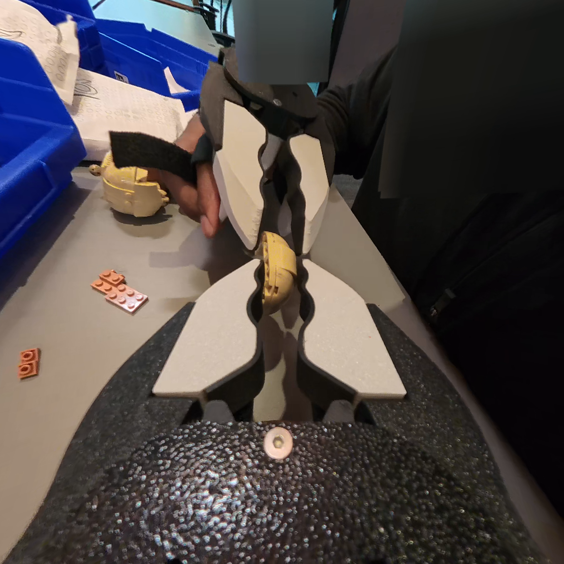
<question>distance camera the larger tan build at (131,189)</question>
<answer>About 21 centimeters.</answer>
<question>distance camera the grey table at (76,366)</question>
<answer>About 15 centimeters.</answer>
<question>distance camera pixel (213,431)</question>
<answer>About 5 centimeters.</answer>
<question>distance camera pixel (92,2)</question>
<answer>About 124 centimeters.</answer>
<question>distance camera pixel (53,109)</question>
<answer>About 21 centimeters.</answer>
<question>distance camera pixel (354,269)</question>
<answer>About 26 centimeters.</answer>
<question>So which is further, pixel (237,252) or pixel (61,330)?</question>
<answer>Pixel (237,252) is the farther one.</answer>
